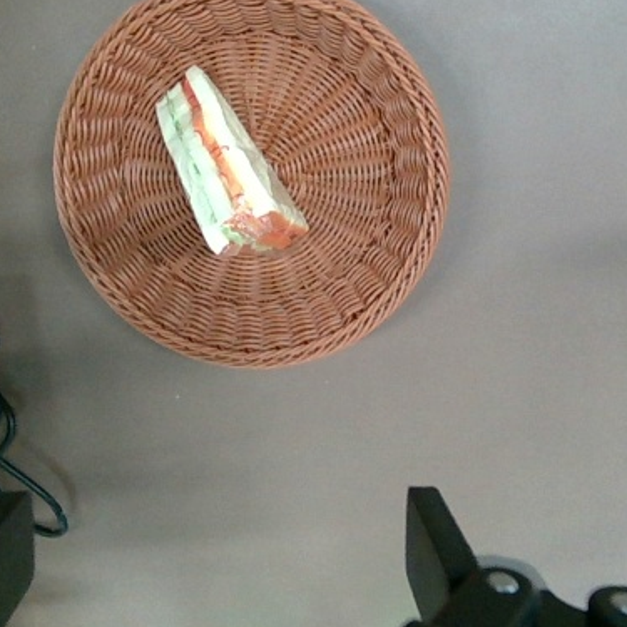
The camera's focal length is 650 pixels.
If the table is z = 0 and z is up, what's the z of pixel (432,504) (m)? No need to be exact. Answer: 0.41 meters
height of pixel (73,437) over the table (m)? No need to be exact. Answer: 0.00 meters
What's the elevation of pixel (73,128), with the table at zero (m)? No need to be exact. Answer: 0.05 meters
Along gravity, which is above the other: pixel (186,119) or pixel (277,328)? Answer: Pixel (186,119)
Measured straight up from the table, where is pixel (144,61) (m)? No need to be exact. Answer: 0.03 meters
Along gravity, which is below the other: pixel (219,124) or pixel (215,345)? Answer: Pixel (215,345)
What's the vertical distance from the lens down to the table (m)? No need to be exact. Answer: 0.53 meters
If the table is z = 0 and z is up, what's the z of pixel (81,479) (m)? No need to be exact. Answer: 0.00 meters
